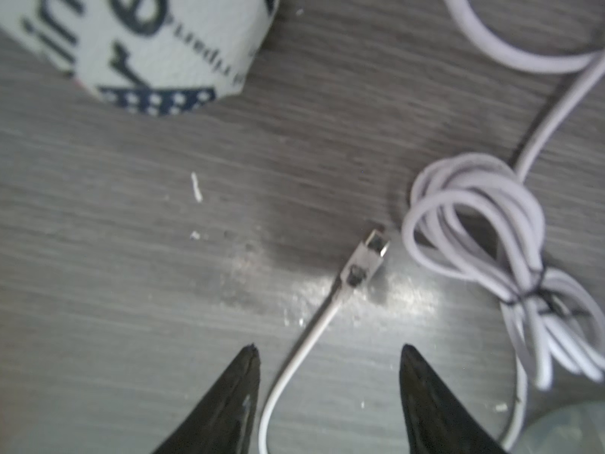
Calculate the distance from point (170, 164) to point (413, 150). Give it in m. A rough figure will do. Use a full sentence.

The real-world distance between point (170, 164) and point (413, 150) is approximately 0.08 meters.

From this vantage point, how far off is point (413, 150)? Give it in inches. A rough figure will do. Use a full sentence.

Along the camera's viewing axis, point (413, 150) is 3 inches out.

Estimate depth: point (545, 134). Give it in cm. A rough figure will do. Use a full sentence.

The range from the camera to point (545, 134) is 8 centimeters.

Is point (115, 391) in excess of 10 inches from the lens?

No.

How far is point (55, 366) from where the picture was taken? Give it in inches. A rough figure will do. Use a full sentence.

From where the picture was taken, point (55, 366) is about 5 inches away.

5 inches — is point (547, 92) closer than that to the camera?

Yes.

